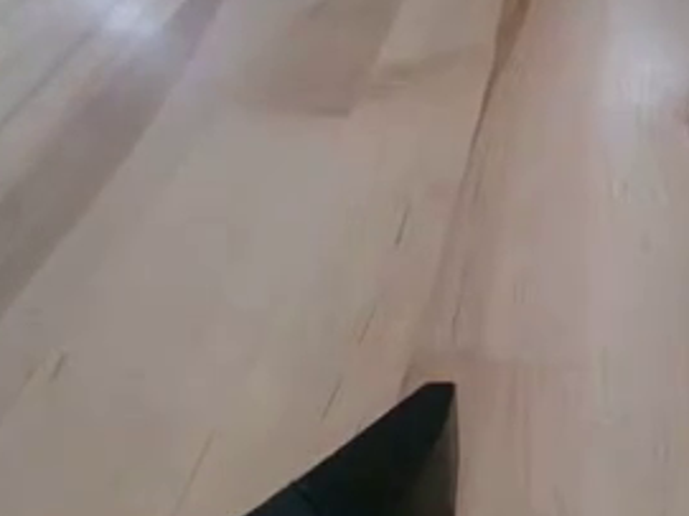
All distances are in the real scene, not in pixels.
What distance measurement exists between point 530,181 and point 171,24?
0.174m

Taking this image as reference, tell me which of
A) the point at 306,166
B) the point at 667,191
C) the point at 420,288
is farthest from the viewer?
the point at 306,166

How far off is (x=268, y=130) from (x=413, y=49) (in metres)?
0.076

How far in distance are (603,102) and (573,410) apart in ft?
0.477

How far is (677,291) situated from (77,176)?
0.191m

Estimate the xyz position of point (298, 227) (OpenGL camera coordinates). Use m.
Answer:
(-0.013, 0.009, -0.258)

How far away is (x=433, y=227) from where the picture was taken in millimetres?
253

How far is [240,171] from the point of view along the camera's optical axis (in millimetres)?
281

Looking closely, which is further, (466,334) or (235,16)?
(235,16)

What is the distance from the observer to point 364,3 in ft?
1.205

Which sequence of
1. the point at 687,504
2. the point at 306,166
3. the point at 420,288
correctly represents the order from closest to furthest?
the point at 687,504, the point at 420,288, the point at 306,166

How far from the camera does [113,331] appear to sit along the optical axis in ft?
0.763

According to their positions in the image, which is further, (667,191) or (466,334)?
(667,191)

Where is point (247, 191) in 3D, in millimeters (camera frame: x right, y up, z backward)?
(-29, 21, -273)

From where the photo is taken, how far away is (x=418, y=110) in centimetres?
30.1

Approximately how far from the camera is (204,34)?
1.158 ft

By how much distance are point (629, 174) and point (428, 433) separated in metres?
0.204

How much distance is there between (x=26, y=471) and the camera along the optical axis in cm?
20.2

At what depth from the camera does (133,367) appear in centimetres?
22.2

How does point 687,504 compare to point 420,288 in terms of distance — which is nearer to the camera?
point 687,504

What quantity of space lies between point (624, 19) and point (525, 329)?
0.636ft

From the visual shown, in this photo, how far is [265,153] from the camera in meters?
0.288

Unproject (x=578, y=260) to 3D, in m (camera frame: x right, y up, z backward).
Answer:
(0.069, -0.001, -0.237)
